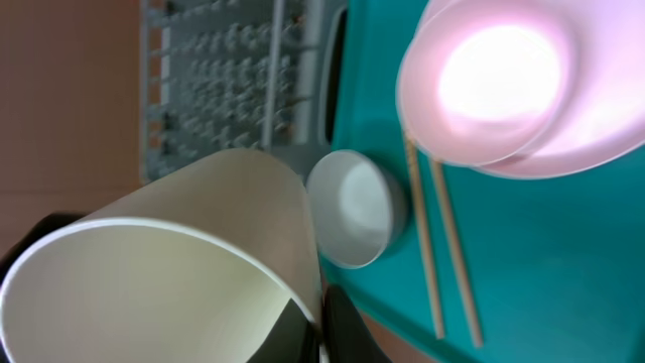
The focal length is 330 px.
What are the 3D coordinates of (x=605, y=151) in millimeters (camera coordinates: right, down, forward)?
(181, -18, 205)

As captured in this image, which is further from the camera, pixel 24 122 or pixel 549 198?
pixel 24 122

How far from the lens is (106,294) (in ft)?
0.329

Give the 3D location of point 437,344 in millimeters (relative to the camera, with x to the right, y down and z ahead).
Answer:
(113, 158, 312)

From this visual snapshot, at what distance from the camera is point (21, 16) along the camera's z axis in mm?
586

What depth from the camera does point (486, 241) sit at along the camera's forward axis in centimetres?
27.8

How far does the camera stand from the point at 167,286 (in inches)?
4.59

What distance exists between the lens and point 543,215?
246 millimetres

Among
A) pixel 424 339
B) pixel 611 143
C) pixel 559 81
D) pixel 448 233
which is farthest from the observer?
pixel 424 339

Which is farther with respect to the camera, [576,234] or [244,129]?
[244,129]

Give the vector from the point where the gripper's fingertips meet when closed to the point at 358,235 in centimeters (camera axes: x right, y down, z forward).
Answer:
(4.5, 2.9, 28.4)

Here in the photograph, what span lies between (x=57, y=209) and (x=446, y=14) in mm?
819

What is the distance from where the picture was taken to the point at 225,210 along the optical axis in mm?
77

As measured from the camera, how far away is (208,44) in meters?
0.588

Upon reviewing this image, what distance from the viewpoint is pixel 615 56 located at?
206 mm

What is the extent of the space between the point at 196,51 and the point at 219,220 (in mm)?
647

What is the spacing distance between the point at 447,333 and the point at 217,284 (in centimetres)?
26.3

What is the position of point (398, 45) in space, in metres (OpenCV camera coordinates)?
(0.080, -0.136, 0.330)

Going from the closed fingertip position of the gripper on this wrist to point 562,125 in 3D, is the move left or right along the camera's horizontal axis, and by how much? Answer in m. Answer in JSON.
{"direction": "right", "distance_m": 0.170}

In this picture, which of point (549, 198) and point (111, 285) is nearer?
point (111, 285)

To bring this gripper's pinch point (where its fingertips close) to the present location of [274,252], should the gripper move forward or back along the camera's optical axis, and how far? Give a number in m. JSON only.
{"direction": "back", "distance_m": 0.022}

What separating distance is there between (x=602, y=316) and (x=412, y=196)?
0.537 ft

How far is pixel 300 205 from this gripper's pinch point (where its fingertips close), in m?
0.029

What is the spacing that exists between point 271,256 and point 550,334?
27.5 cm

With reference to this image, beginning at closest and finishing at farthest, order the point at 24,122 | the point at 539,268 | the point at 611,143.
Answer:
the point at 611,143 → the point at 539,268 → the point at 24,122

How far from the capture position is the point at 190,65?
25.42 inches

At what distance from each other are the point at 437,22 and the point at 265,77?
28.6 centimetres
